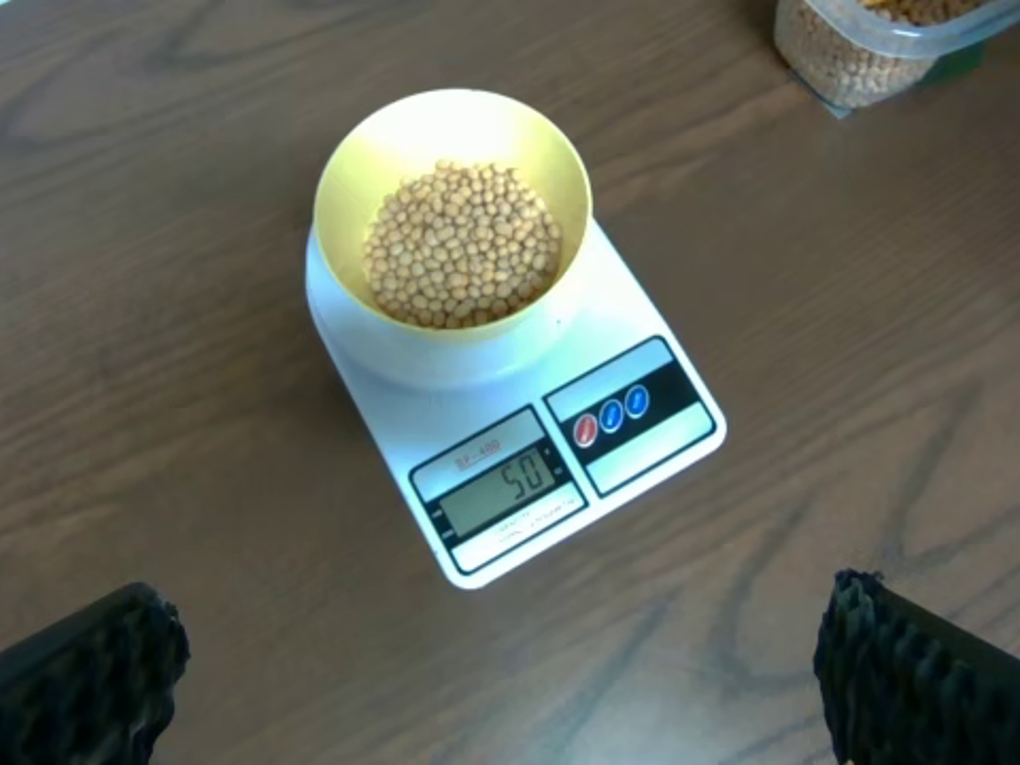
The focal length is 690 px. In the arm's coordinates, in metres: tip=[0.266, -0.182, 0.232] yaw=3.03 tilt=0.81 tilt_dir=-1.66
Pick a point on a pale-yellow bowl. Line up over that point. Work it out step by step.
Pale-yellow bowl: pixel (466, 126)
Where the gripper would land: (509, 632)
Gap right in the image ≈ -0.021 m
Gap up in the image ≈ 0.225 m
Image right, in the arm's axes = (cos(yaw), sin(yaw)) = (cos(3.03), sin(3.03)) = (-0.994, 0.111)
Image up, in the arm's axes = (-sin(yaw), cos(yaw)) = (-0.111, -0.994)
Move = gap right · image right + gap up · image up = -0.021 · (-0.994, 0.111) + 0.225 · (-0.111, -0.994) = (-0.004, -0.226) m
Target = tip + move = (0.266, -0.182) + (-0.004, -0.226) = (0.262, -0.408) m
Distance to move = √((-0.004)² + (-0.226)²) = 0.226 m
Lined up before moving (within 0.02 m)? 0.226 ≥ 0.02, so no
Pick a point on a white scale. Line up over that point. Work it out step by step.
White scale: pixel (528, 445)
Where the gripper would land: (509, 632)
Gap right in the image ≈ 0.009 m
Gap up in the image ≈ 0.083 m
Image right, in the arm's axes = (cos(yaw), sin(yaw)) = (cos(3.03), sin(3.03)) = (-0.994, 0.111)
Image up, in the arm's axes = (-sin(yaw), cos(yaw)) = (-0.111, -0.994)
Move = gap right · image right + gap up · image up = 0.009 · (-0.994, 0.111) + 0.083 · (-0.111, -0.994) = (-0.018, -0.082) m
Target = tip + move = (0.266, -0.182) + (-0.018, -0.082) = (0.248, -0.264) m
Distance to move = √((-0.018)² + (-0.082)²) = 0.084 m
Lined up before moving (within 0.02 m)? 0.084 ≥ 0.02, so no
